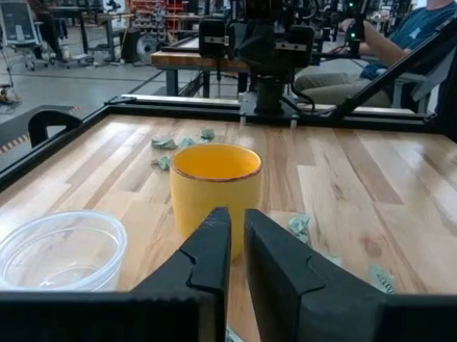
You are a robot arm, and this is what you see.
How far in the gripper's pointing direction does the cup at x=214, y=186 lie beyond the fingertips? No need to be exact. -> 6 in
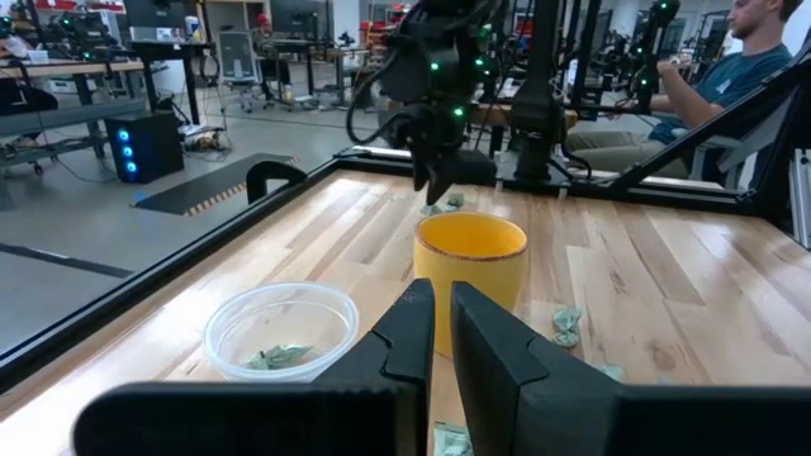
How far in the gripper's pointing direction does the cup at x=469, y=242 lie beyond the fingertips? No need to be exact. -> 9 in
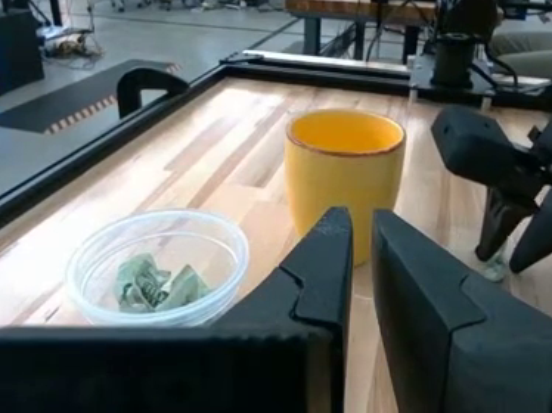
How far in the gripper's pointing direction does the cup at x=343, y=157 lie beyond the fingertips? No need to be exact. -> 8 in
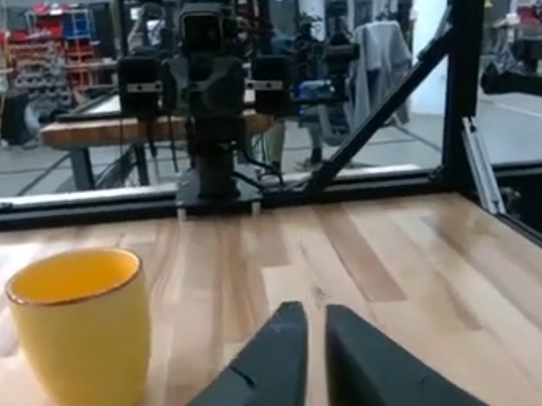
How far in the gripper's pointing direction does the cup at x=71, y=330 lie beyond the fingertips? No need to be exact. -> 7 in
